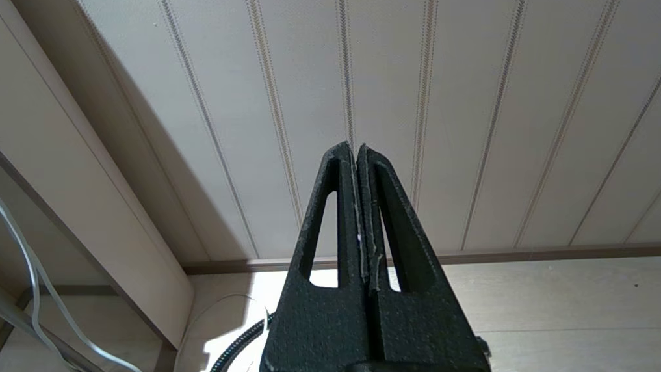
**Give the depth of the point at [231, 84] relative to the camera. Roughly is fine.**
~27 inches

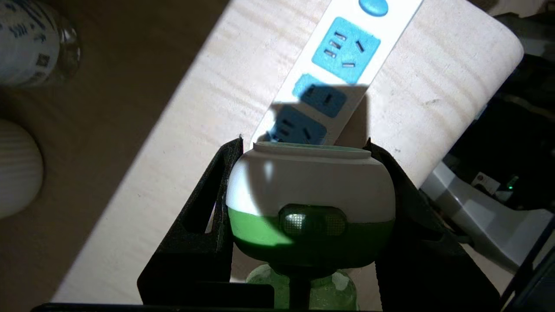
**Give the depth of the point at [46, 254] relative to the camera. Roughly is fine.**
~10 inches

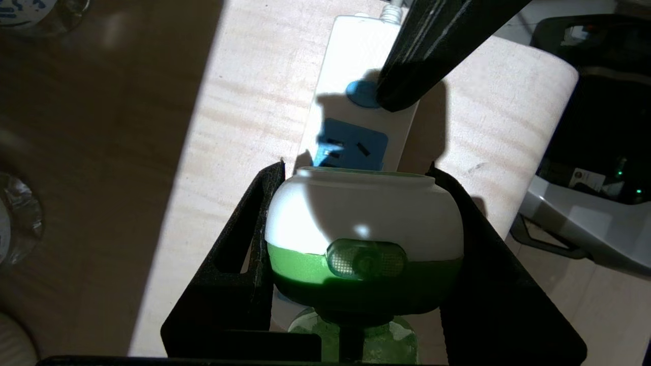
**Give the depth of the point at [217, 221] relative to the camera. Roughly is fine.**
~8 inches

